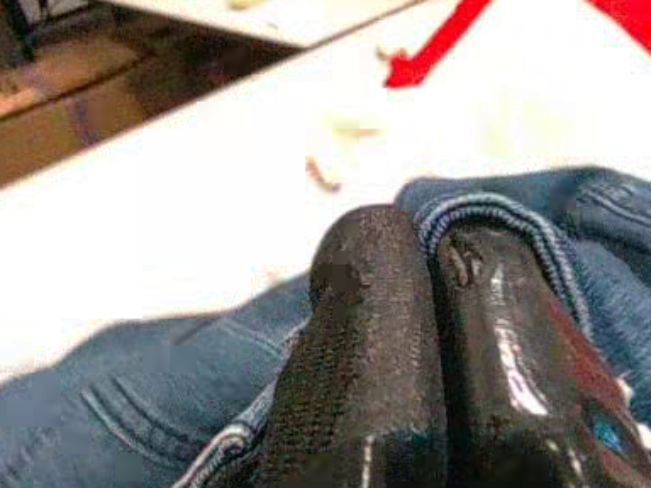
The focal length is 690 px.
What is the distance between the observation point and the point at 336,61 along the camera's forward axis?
0.732 metres

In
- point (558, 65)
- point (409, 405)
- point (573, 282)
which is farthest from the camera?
point (558, 65)

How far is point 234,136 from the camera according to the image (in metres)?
0.633

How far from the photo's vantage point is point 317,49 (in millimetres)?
779

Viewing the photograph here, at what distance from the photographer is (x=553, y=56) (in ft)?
1.265

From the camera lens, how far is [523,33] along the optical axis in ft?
1.365

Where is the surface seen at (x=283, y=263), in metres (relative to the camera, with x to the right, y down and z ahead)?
(-0.028, 0.013, 0.470)

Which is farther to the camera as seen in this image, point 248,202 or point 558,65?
point 248,202

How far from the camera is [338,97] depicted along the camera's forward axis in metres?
0.659

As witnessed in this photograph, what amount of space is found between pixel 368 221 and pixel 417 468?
0.117 ft

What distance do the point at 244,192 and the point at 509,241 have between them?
0.477 metres

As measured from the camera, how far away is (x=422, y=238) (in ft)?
0.282

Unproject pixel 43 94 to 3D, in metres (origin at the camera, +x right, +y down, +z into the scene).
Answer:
(-0.522, -0.277, 1.282)

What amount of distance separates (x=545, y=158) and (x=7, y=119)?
1091mm

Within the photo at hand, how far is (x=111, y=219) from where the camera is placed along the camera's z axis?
55.7cm

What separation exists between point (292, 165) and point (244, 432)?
0.484 metres

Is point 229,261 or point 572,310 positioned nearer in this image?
point 572,310

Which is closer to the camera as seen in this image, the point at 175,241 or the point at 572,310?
the point at 572,310

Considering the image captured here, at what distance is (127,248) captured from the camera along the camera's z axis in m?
0.519

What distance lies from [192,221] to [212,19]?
49.3cm

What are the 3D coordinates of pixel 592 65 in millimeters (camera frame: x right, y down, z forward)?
(151, -100, 375)

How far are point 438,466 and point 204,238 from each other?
46.4cm

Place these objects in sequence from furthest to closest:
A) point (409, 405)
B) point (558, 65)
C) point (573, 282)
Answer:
point (558, 65)
point (573, 282)
point (409, 405)
